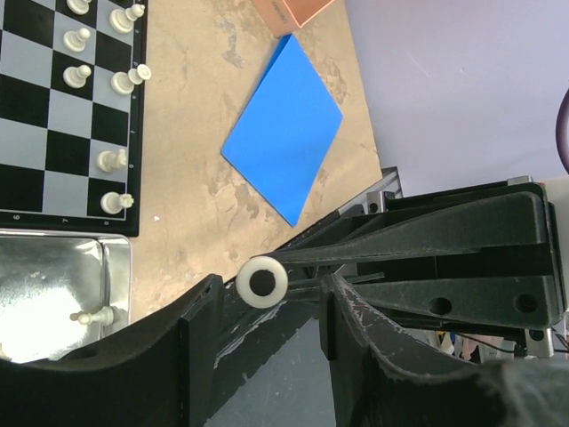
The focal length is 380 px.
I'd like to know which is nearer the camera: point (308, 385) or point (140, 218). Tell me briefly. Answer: Going with point (140, 218).
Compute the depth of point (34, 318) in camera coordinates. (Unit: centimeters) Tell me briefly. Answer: It's roughly 28.4 cm from the lens.
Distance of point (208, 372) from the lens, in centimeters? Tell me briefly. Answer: Maybe 12.1 cm.
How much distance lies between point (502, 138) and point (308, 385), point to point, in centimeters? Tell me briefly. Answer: roughly 54.9 cm
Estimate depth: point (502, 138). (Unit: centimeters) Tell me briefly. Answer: The camera is 68.5 cm from point (502, 138).
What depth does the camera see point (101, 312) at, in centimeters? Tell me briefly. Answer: Estimated at 31.0 cm.
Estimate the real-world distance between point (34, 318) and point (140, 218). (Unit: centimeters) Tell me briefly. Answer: 11.7 cm or so.
